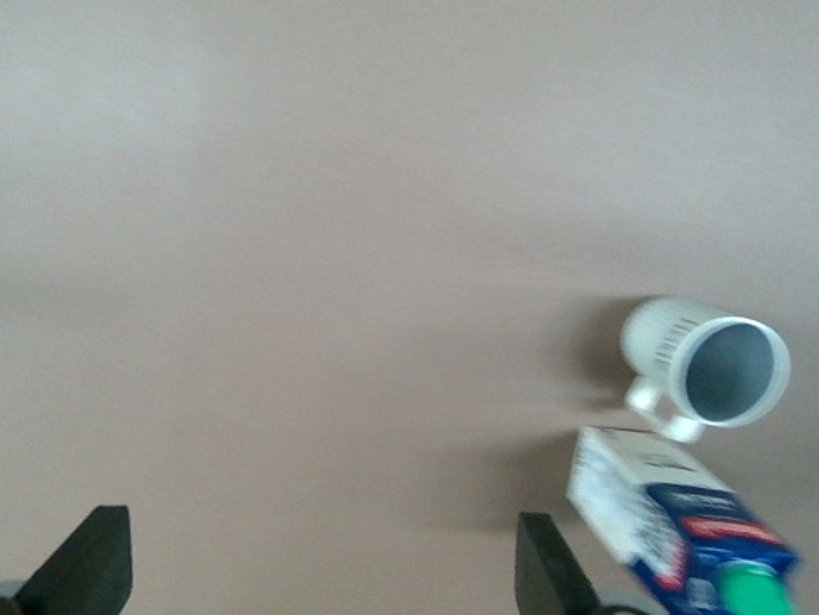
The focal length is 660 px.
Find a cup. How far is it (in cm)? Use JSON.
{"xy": [726, 356], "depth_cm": 52.5}
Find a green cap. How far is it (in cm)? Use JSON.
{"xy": [753, 593], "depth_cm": 38.9}
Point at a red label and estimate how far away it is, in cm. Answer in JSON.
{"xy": [704, 529], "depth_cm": 42.5}
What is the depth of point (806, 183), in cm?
54.6
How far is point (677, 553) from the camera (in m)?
0.430
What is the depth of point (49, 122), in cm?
51.6
